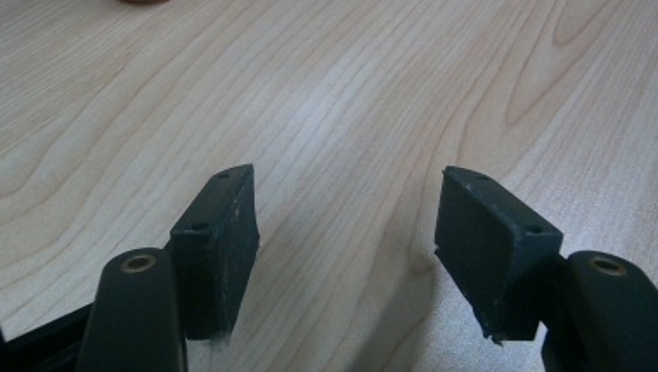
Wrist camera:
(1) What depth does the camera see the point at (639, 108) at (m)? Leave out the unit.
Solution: 0.140
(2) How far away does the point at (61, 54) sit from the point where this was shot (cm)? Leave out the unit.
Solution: 14.3
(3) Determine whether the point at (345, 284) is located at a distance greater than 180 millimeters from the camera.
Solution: No.
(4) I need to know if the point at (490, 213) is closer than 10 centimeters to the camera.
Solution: Yes.
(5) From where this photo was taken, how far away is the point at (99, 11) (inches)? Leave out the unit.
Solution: 6.1
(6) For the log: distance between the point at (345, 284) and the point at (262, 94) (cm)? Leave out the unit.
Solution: 7.4
